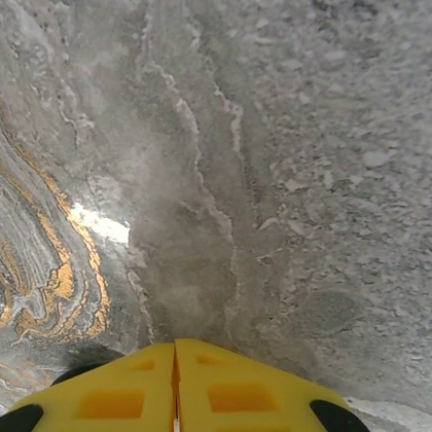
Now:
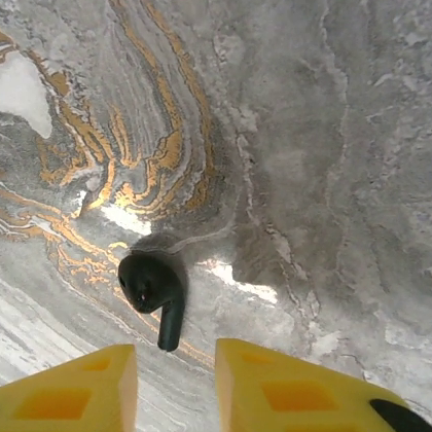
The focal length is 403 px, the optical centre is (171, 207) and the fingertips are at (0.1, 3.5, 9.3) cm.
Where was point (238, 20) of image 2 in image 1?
[109, 161]
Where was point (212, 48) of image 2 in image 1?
[88, 188]
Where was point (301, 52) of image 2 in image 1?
[180, 195]
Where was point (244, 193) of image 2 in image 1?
[143, 324]
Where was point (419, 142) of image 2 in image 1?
[314, 283]
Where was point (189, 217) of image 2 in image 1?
[93, 342]
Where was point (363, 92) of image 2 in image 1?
[249, 234]
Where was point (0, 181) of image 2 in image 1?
out of view
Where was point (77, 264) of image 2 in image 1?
out of view
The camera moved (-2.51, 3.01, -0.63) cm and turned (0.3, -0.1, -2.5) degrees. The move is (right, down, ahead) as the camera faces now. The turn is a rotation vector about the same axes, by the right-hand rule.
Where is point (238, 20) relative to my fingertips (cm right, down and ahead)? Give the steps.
Same point in image 1: (109, 161)
Lens distortion: small
With the camera's turn undone = (109, 161) rotated by (-0.3, 0.1, 2.5) degrees = (112, 161)
Parallax in y = 161 - 20 = 141 px
Pixels from centre = 161 - 207 = -46 px
Depth = (focal length * move down - pixels from centre * move ahead) / parallax = (403 * 3.01 - (-46) * (-0.63)) / 141 = (1213.03 - 28.98) / 141 = 1184.05 / 141 = 8.4 cm
Right of the camera = (x - centre x) * depth / focal length = (238 - 171) * 8.4 / 403 = 1.4 cm
Down from the camera = (y - centre y) * depth / focal length = (20 - 207) * 8.4 / 403 = -3.9 cm
From the fingertips = (right, down, depth) - fingertips = (1.4, -3.9, 8.4) - (0.1, 3.5, 9.3) = (1.3, -7.4, -0.9) cm
Between the fingers? no
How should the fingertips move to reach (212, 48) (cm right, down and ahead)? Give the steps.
Same point in image 1: (88, 188)
Lens distortion: small
With the camera's turn undone = (88, 188) rotated by (-0.3, 0.1, 2.5) degrees = (90, 187)
Parallax in y = 187 - 48 = 139 px
Pixels from centre = 187 - 207 = -20 px
Depth = (focal length * move down - pixels from centre * move ahead) / parallax = (403 * 3.01 - (-20) * (-0.63)) / 139 = (1213.03 - 12.6) / 139 = 1200.43 / 139 = 8.6 cm
Right of the camera = (x - centre x) * depth / focal length = (212 - 171) * 8.6 / 403 = 0.9 cm
Down from the camera = (y - centre y) * depth / focal length = (48 - 207) * 8.6 / 403 = -3.4 cm
From the fingertips = (right, down, depth) - fingertips = (0.9, -3.4, 8.6) - (0.1, 3.5, 9.3) = (0.8, -6.9, -0.7) cm
Between the fingers? no
